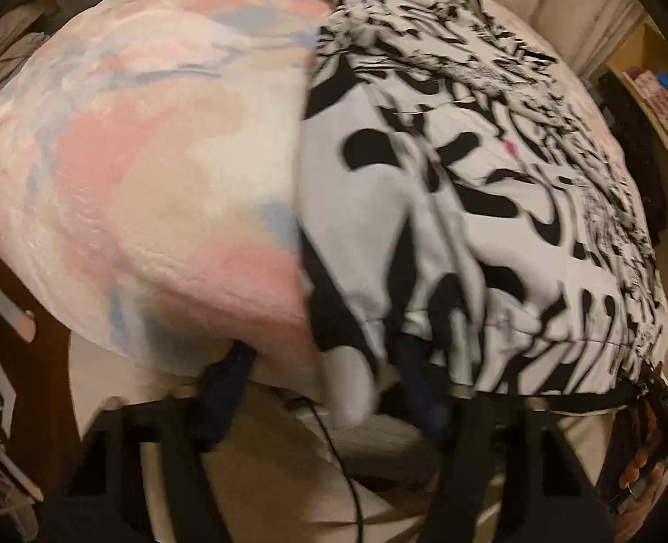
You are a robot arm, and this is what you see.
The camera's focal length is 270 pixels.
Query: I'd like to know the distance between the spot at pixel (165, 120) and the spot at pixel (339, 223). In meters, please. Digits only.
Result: 0.113
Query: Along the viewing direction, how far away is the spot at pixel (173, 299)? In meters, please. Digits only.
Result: 0.092
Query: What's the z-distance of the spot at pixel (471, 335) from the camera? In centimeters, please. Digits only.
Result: 11.2
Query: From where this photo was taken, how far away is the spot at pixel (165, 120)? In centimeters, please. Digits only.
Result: 10.8
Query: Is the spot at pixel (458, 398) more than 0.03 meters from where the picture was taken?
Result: yes
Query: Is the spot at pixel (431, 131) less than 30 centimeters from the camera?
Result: yes
